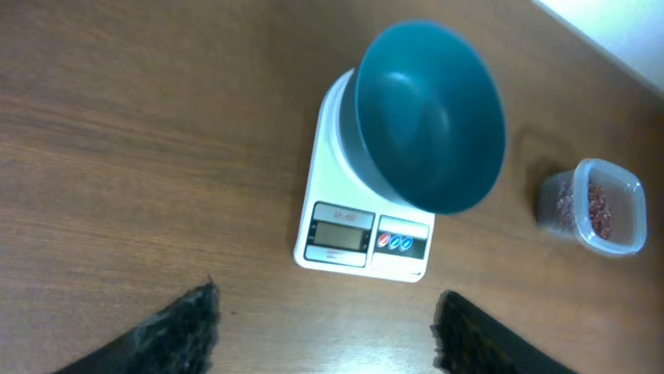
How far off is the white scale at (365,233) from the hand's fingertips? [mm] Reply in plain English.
The gap is 246 mm.
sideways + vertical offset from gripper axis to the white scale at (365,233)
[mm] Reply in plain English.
You'd move 34 mm right and 118 mm down.
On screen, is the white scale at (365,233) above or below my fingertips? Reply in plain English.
The white scale at (365,233) appears above the fingertips in the photo.
